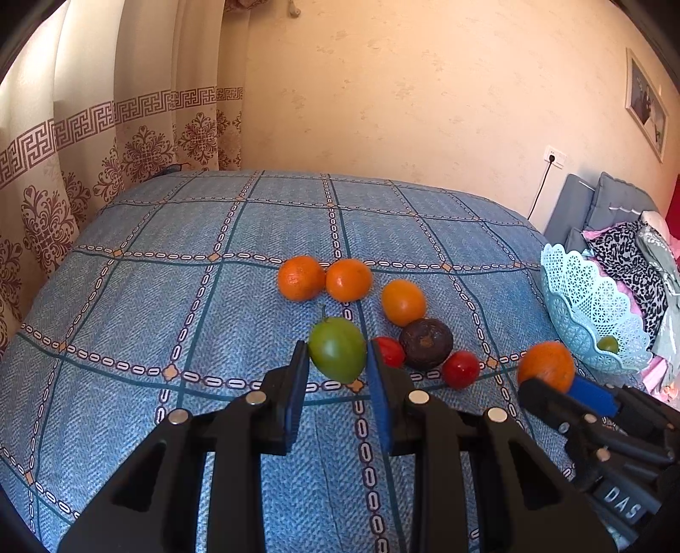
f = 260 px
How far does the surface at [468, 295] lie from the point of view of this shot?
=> around 25.0 cm
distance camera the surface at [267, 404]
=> around 7.6 cm
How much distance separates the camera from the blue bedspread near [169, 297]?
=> around 19.1 cm
